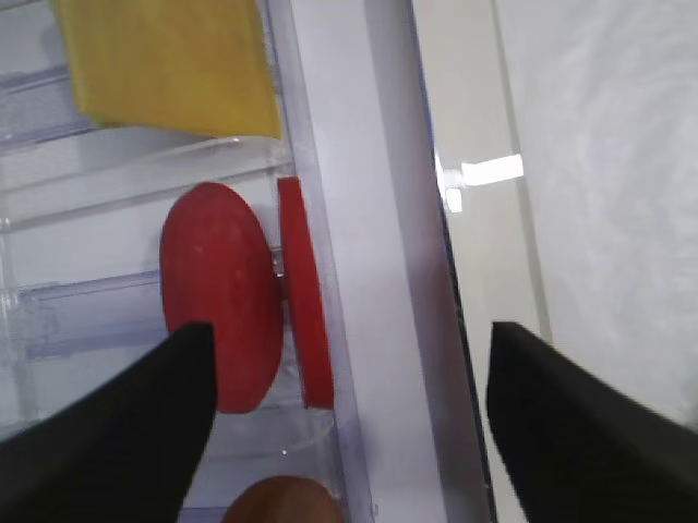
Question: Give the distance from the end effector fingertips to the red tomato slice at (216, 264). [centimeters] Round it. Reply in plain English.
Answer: Distance from the claw tips to the red tomato slice at (216, 264) is estimated at 9 cm.

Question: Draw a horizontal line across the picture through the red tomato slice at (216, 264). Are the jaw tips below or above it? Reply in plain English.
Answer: The jaw tips appear below the red tomato slice at (216, 264) in the picture.

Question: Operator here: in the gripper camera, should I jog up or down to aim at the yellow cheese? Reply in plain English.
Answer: The gripper, to aim squarely at the yellow cheese, must move in the image up.

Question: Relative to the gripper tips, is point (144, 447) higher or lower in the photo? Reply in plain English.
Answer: In the photo, point (144, 447) appears lower than the gripper tips.

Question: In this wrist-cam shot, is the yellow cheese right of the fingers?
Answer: No.

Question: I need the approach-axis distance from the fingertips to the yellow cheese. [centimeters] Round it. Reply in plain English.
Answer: Ignoring sideways offset, the yellow cheese is ahead of the fingertips along the gripper's pointing direction by 10 cm.

